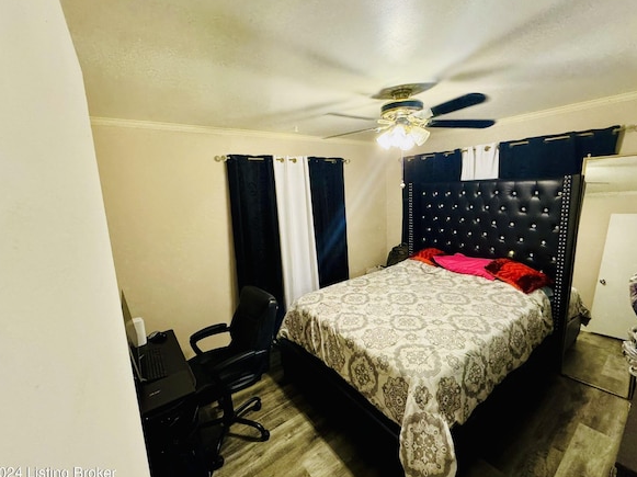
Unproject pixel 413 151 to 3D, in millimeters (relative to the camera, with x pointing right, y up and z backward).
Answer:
(1328, 1203, -3628)

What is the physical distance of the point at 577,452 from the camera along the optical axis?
5.29 feet

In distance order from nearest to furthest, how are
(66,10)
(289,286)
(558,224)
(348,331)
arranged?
1. (66,10)
2. (348,331)
3. (558,224)
4. (289,286)

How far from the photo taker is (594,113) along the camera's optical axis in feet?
7.23

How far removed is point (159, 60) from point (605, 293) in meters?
3.68

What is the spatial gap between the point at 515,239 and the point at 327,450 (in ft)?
8.26

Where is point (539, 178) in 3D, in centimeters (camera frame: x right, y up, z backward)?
(209, 57, -243)

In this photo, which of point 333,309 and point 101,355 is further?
point 333,309

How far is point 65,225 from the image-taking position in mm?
464

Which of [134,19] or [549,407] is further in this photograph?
[549,407]

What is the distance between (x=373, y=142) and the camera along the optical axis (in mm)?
3685

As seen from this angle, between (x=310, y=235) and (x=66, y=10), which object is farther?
(x=310, y=235)

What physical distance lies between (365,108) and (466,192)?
162 centimetres

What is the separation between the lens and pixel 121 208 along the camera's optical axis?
2299 millimetres

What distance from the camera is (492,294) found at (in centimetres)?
220

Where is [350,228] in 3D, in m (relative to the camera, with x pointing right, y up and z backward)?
(0.46, 0.14, -3.72)

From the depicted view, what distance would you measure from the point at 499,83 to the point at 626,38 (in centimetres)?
60

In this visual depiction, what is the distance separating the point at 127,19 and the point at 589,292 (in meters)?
3.69

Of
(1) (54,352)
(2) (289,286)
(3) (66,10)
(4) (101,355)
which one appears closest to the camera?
(1) (54,352)

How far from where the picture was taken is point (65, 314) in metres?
0.42

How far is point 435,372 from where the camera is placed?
1.42m

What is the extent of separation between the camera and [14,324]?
323 mm

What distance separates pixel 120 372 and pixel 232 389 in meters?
1.40
